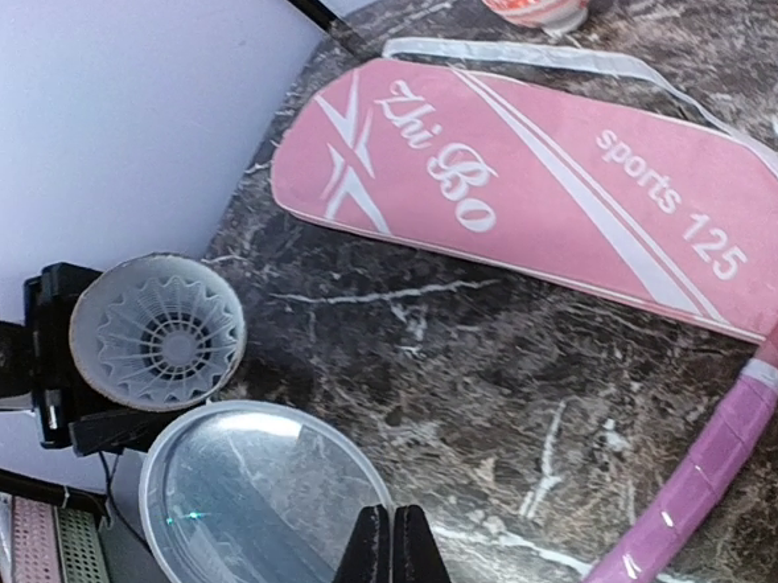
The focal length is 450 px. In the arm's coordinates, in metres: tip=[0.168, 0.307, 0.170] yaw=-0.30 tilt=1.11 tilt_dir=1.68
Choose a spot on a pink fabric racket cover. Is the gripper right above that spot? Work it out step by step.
Pink fabric racket cover: at (637, 208)
Going straight down, the gripper lands at: (588, 513)
Gap right in the picture ≈ 0.066 m
Gap up in the picture ≈ 0.163 m
Picture right, in the arm's axes = (cos(yaw), sin(yaw)) = (cos(-0.30), sin(-0.30)) = (0.955, -0.296)
Picture up, in the arm's axes = (-sin(yaw), cos(yaw)) = (0.296, 0.955)
Move = gap right × picture right + gap up × picture up = 0.066 × (0.955, -0.296) + 0.163 × (0.296, 0.955) = (0.111, 0.136) m
Goal = tip + move = (0.168, 0.307) + (0.111, 0.136) = (0.279, 0.443) m
Length of the move = √(0.111² + 0.136²) = 0.176 m
Lined up (within 0.02 m)? 0.176 ≥ 0.02, so no
